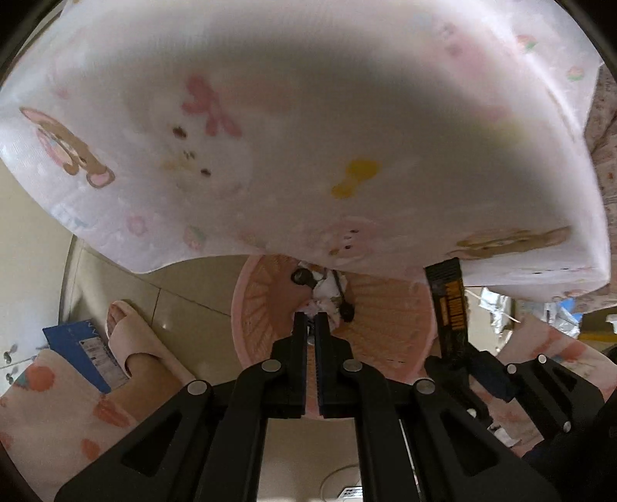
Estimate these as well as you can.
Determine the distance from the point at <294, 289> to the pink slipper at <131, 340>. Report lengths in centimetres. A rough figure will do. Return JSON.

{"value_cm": 34}

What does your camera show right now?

A black gripper points down toward a pink basket on a tiled floor, with white cartoon-print fabric hanging across the top and a person's foot in a slipper at the left.

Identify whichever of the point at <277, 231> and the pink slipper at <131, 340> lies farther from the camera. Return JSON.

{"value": "pink slipper at <131, 340>"}

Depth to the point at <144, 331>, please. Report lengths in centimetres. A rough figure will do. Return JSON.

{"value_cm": 37}

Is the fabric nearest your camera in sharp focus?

No, the white fabric at the top looks soft and blurry.

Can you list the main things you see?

Patterned white fabric, pink basket, slippered foot, blue item, black gripper

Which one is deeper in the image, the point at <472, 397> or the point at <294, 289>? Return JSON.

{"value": "point at <294, 289>"}

